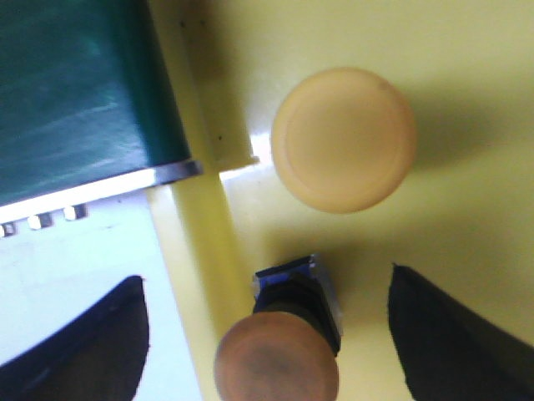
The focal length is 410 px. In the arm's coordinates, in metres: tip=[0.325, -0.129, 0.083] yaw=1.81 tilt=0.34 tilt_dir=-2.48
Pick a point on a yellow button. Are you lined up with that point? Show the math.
Yellow button: at (344, 138)
Where the gripper would land: (296, 249)
Offset right in the picture: about 0.019 m
Offset up in the picture: about 0.046 m
Picture right, in the arm's axes = (cos(yaw), sin(yaw)) = (cos(1.81), sin(1.81)) = (-0.237, 0.972)
Picture up, in the arm's axes = (-sin(yaw), cos(yaw)) = (-0.972, -0.237)
Move = offset right * picture right + offset up * picture up = 0.019 * (-0.237, 0.972) + 0.046 * (-0.972, -0.237) = (-0.049, 0.008) m
Goal = tip + move = (0.325, -0.129) + (-0.049, 0.008) = (0.276, -0.121) m
Length of the move = sqrt((-0.049)^2 + 0.008^2) = 0.050 m
Lined up (within 0.02 m)? 0.050 >= 0.02, so no
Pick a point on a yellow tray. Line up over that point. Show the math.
Yellow tray: at (456, 223)
Where the gripper would land: (296, 249)
Offset right in the picture: about 0.071 m
Offset up in the picture: about 0.013 m
Picture right, in the arm's axes = (cos(yaw), sin(yaw)) = (cos(1.81), sin(1.81)) = (-0.237, 0.972)
Picture up, in the arm's axes = (-sin(yaw), cos(yaw)) = (-0.972, -0.237)
Move = offset right * picture right + offset up * picture up = 0.071 * (-0.237, 0.972) + 0.013 * (-0.972, -0.237) = (-0.029, 0.066) m
Goal = tip + move = (0.325, -0.129) + (-0.029, 0.066) = (0.296, -0.063) m
Length of the move = sqrt((-0.029)^2 + 0.066^2) = 0.072 m
Lined up before the move (within 0.02 m)? 0.072 >= 0.02, so no
